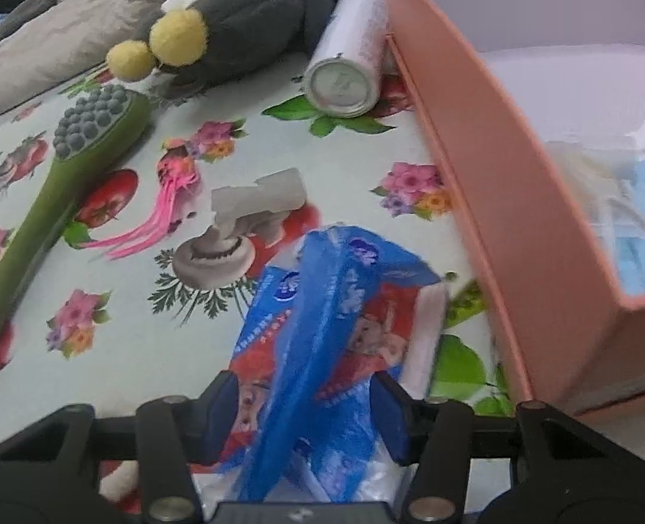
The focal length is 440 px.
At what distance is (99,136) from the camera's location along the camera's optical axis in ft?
1.139

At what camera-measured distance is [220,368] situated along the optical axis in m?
0.234

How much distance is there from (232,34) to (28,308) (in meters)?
0.274

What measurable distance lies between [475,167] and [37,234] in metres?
0.333

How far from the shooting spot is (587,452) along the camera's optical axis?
0.221 ft

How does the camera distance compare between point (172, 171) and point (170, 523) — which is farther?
point (172, 171)

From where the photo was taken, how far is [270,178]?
0.915 ft

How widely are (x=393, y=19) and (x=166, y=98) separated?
9.76 inches

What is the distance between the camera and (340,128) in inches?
13.42

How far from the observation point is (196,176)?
33.5 centimetres

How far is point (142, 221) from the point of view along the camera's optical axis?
317mm

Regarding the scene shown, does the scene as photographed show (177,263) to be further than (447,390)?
Yes

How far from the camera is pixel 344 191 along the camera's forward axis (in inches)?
11.61

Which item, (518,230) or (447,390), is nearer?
(518,230)

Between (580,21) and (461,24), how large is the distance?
12.9 centimetres

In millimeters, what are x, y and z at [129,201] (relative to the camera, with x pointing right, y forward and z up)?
(-157, 336, 51)

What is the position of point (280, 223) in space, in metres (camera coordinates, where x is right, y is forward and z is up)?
(-0.027, 0.290, 0.025)

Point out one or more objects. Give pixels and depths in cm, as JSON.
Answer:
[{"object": "pink box", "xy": [523, 216], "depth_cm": 14.4}]
